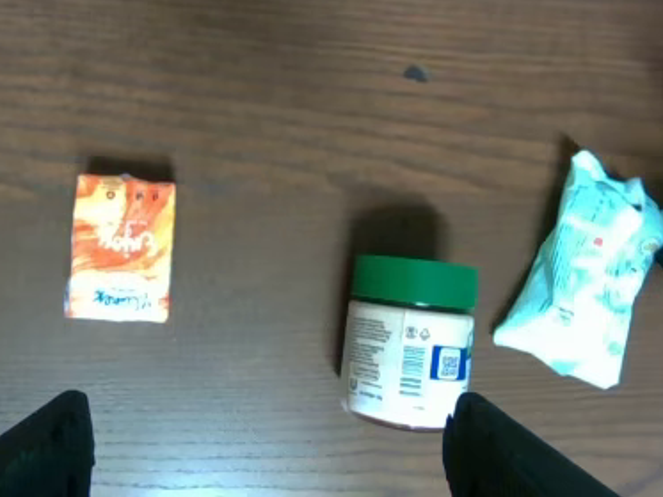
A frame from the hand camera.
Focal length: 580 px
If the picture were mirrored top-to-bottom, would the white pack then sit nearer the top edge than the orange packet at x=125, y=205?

Yes

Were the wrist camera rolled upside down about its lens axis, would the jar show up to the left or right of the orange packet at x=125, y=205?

Left

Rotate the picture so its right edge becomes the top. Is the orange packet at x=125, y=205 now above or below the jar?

Below

